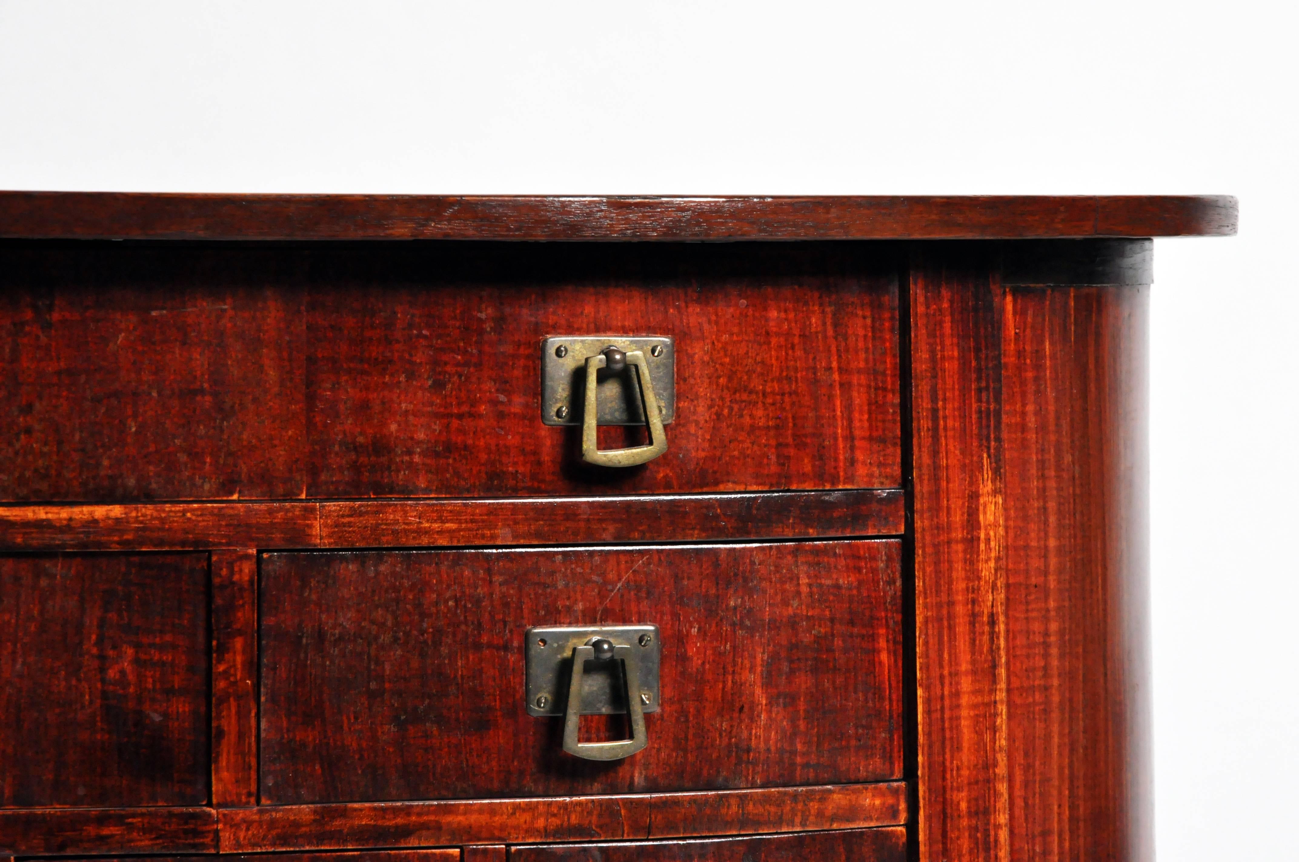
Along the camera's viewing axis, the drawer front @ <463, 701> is 75.1 cm out.
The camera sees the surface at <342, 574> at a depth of 74.4 cm.
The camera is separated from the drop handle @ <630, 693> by 74.5 cm.
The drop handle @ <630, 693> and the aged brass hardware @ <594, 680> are 1.8 cm apart.
